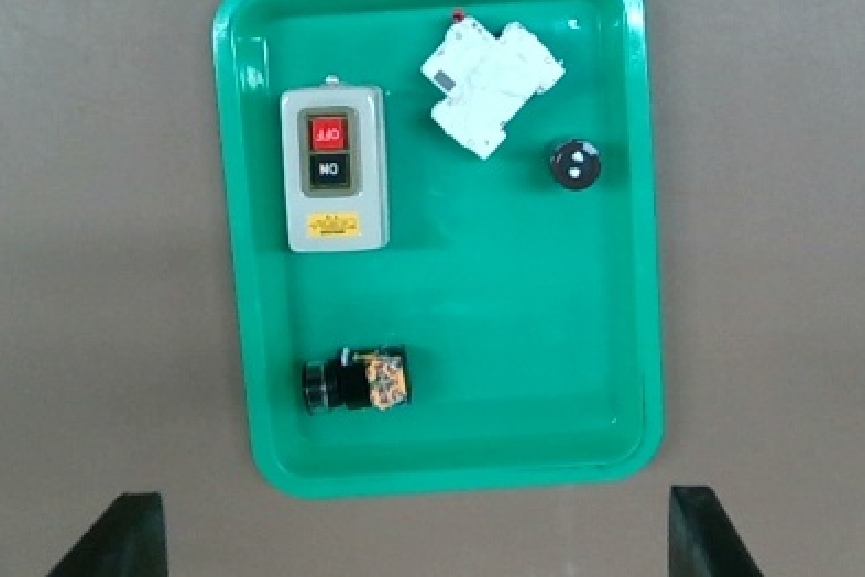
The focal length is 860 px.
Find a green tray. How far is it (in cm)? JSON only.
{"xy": [516, 285], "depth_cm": 55.9}
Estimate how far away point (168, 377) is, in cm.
57.0
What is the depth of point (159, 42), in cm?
54.6
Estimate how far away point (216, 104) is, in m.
0.550
